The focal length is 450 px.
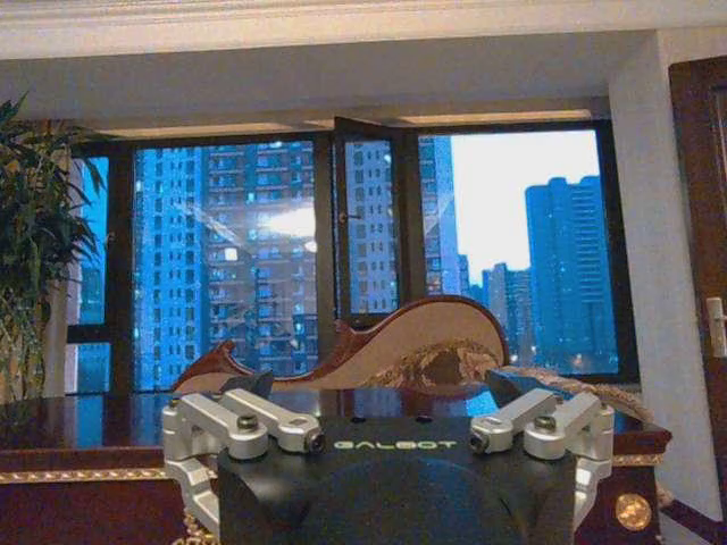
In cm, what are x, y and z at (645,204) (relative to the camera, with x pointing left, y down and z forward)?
(-135.8, -33.0, 209.0)

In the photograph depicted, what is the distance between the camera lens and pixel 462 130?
9.779 ft

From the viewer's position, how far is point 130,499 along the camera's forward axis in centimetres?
54.7

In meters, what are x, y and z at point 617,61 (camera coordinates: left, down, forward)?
(-1.291, -1.065, 2.205)

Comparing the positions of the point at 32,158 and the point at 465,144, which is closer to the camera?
the point at 32,158

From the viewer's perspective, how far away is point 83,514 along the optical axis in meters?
0.543

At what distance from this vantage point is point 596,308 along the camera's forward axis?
9.527 ft

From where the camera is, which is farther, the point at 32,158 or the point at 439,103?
the point at 439,103

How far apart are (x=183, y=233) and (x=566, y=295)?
256.7cm

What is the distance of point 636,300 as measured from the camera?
221.0cm

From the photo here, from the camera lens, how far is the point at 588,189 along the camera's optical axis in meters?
2.971

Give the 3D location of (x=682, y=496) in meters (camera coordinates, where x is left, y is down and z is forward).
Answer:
(-1.406, 0.970, 1.919)

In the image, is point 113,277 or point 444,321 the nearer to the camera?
point 444,321

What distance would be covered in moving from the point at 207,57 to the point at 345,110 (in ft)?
3.102

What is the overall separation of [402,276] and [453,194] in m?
0.650

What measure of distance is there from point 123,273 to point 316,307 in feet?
4.255

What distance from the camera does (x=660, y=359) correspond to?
6.703 ft

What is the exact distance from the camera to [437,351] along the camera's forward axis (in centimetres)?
183.2

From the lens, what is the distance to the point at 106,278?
2915 mm

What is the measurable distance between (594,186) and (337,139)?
1.746 metres

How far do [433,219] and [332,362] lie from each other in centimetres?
129.9
